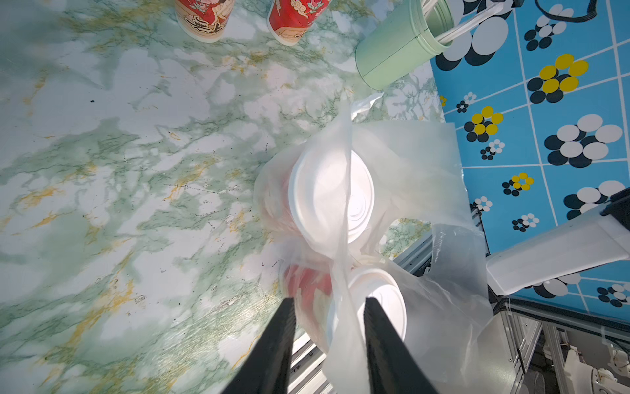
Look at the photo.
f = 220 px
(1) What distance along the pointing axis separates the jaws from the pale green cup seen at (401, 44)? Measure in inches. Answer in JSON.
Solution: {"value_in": 15.3}
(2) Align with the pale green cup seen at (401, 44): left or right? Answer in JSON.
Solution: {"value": "right"}
